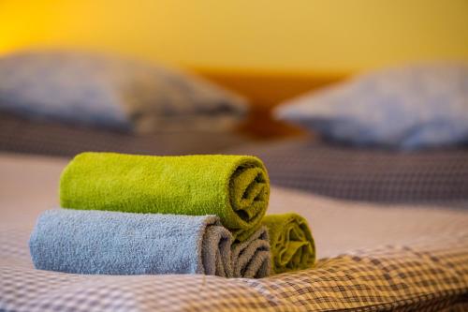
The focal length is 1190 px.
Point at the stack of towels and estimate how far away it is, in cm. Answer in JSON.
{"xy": [168, 217], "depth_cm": 161.9}
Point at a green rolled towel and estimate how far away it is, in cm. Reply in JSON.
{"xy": [170, 186], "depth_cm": 166.0}
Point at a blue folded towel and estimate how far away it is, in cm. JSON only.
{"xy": [130, 243], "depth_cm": 161.1}
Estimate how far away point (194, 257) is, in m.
1.574
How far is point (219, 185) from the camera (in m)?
1.620
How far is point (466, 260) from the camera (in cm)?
197.3
